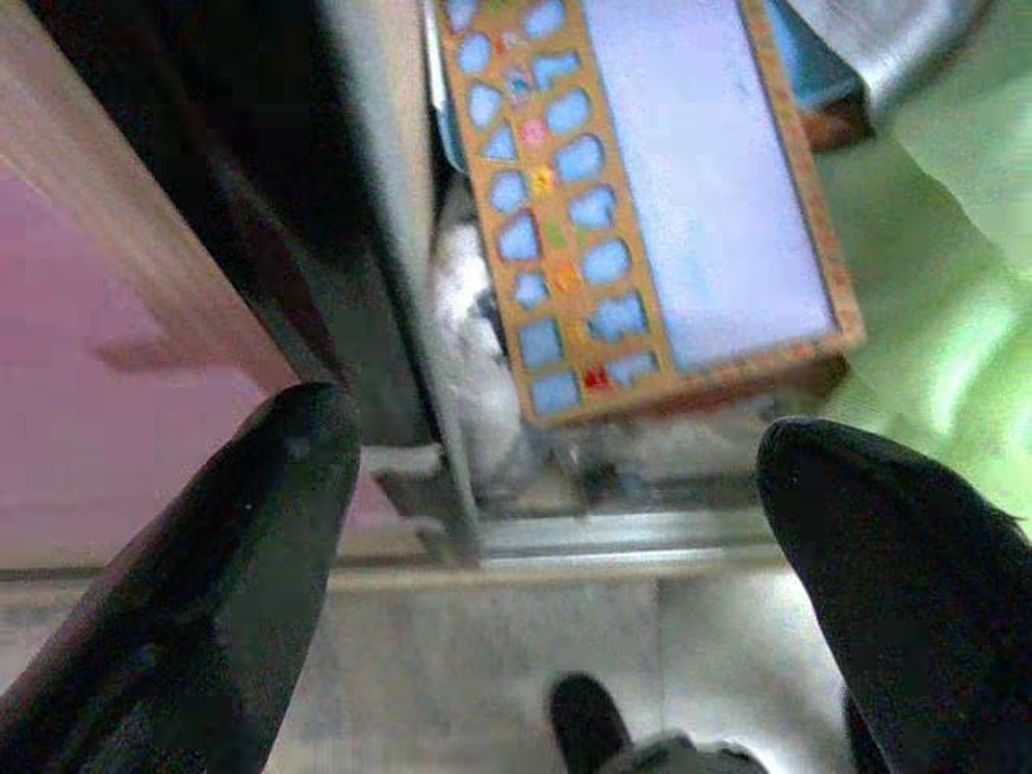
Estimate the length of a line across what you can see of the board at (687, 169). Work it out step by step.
True size ≈ 16.8 cm
Edges: (481, 220), (806, 141)
Size in the image = sqrt((806 - 481)^2 + (220 - 141)^2) = 334 px
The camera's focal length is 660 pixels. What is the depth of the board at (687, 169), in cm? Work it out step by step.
Distance = focal length * true size / size in the image = 660 * 16.8 / 334 = 33.2 cm
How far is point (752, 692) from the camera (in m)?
0.592
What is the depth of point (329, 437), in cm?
8.7
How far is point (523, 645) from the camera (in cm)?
59.8
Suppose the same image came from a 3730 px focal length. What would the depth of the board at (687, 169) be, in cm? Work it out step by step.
Distance = focal length * true size / size in the image = 3730 * 16.8 / 334 = 187.6 cm
